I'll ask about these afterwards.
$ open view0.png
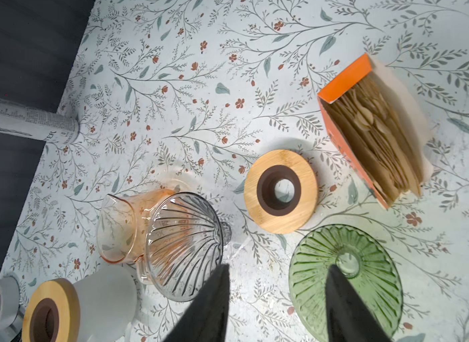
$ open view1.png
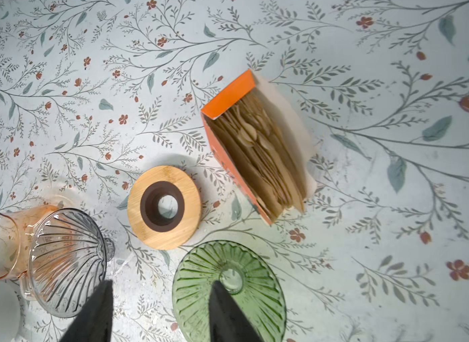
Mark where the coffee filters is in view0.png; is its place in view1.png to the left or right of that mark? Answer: left
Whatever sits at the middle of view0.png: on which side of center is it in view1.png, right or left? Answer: left
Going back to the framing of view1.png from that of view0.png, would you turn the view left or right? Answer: right
